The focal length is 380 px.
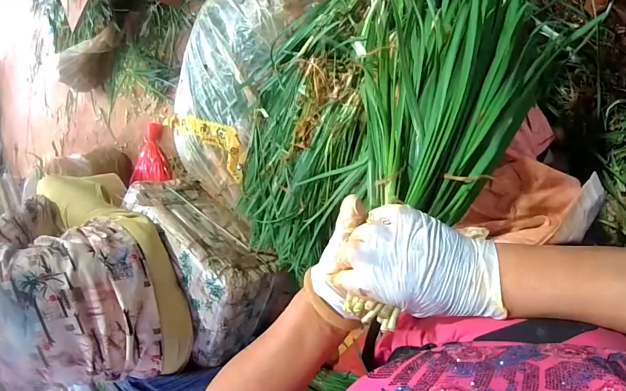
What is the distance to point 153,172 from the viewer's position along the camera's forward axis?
1222mm

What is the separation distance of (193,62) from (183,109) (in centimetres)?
12.1

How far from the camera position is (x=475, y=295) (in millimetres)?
270

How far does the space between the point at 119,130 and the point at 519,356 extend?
5.127 ft

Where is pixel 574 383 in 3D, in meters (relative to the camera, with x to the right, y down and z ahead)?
(0.152, 0.124, 0.168)

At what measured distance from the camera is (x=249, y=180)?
2.774 ft

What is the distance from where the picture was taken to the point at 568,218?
366 mm

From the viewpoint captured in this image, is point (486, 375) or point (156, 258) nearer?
point (486, 375)

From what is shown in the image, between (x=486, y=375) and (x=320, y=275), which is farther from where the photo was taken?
(x=320, y=275)

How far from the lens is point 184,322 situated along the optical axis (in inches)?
32.88

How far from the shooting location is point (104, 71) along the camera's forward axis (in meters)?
1.432

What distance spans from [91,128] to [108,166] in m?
0.437

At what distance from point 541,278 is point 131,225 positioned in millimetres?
815

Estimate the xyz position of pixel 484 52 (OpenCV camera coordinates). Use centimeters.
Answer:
(17.9, -15.1, 34.6)

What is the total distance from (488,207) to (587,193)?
0.591 ft

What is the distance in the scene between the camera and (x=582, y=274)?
8.66 inches

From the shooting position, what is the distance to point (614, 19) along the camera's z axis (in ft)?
1.807

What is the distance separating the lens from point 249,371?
340mm

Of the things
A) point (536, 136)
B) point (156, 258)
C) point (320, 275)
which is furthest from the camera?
point (156, 258)

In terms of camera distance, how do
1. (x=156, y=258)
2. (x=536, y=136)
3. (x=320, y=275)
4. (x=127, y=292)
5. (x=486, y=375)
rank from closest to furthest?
(x=486, y=375), (x=320, y=275), (x=536, y=136), (x=127, y=292), (x=156, y=258)

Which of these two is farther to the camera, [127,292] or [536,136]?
[127,292]

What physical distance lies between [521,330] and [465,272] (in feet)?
0.236

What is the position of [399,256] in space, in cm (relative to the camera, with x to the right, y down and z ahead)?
(6.4, 4.7, 27.6)
